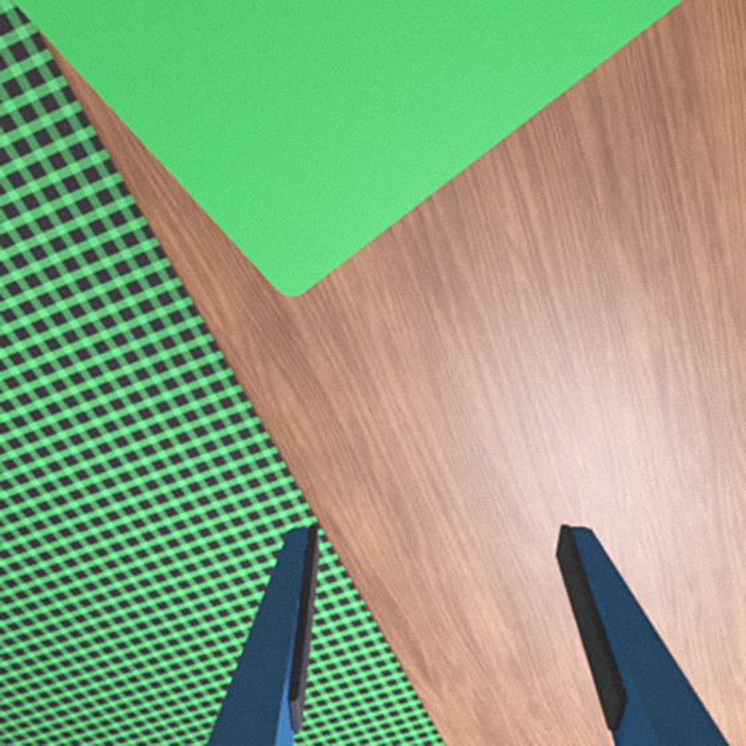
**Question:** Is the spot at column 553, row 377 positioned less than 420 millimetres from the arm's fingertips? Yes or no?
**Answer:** Yes

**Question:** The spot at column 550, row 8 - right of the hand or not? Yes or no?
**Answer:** Yes

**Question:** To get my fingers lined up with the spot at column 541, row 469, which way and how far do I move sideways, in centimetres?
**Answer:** 9.0 centimetres right

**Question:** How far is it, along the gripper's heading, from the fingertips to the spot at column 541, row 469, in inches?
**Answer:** 9.5 inches

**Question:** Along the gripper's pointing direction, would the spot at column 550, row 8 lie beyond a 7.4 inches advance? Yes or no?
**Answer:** Yes

